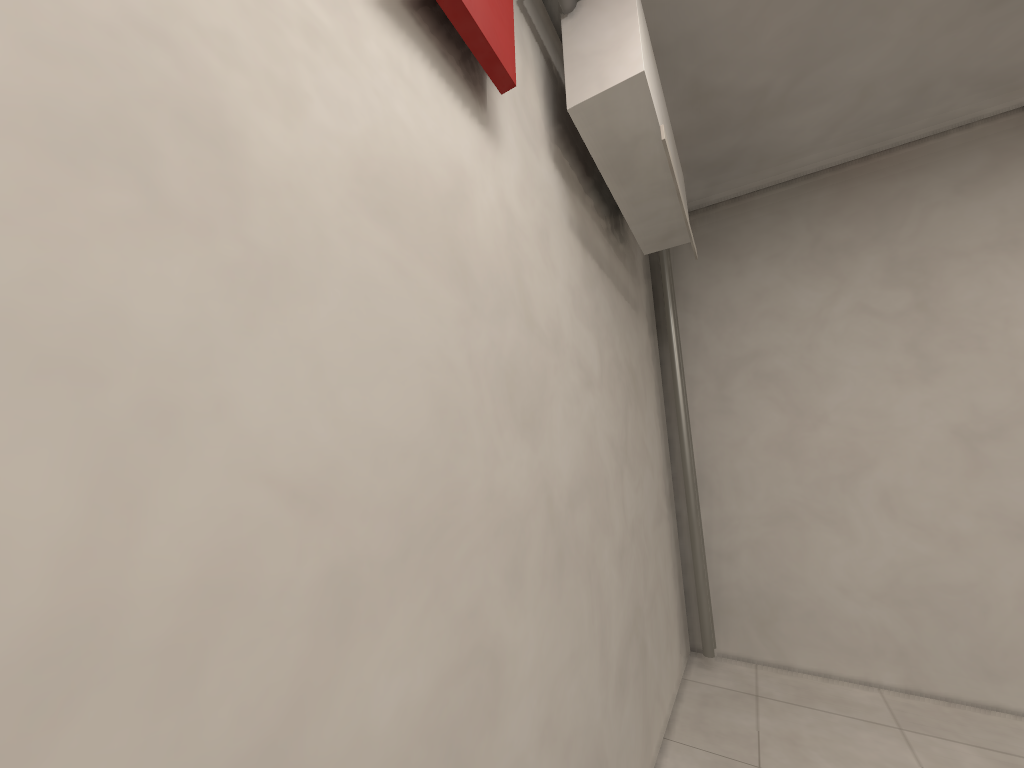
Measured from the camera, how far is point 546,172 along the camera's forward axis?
150.4cm

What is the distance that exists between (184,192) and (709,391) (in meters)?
3.114

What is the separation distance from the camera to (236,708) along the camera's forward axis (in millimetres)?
446

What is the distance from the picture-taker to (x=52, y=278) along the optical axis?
0.366 metres

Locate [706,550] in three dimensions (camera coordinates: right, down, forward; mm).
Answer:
(1381, 1182, 2798)

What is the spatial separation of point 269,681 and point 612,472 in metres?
1.466

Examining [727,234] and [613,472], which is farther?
[727,234]

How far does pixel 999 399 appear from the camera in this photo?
219.1 centimetres

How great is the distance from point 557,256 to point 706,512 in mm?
2298

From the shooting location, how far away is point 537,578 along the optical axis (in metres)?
1.063

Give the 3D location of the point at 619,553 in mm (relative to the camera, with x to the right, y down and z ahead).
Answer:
(460, 725, 1687)

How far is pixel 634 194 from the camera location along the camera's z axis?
1.933 m

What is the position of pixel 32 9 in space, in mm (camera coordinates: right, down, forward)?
(-458, -358, 376)

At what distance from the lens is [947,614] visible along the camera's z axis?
7.111 feet

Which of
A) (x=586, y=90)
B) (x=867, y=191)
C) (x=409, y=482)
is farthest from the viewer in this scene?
(x=867, y=191)

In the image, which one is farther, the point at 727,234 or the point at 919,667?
the point at 727,234

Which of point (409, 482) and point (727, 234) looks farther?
point (727, 234)

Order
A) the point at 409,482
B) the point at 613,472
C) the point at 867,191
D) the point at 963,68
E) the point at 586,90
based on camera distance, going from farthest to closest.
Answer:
the point at 867,191 > the point at 963,68 > the point at 613,472 > the point at 586,90 > the point at 409,482

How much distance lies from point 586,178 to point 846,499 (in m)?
2.494

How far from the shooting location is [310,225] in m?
0.604

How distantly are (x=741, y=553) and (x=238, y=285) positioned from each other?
10.425 feet

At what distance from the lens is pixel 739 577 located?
2.675 meters

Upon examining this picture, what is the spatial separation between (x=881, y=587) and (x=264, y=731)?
3179 millimetres
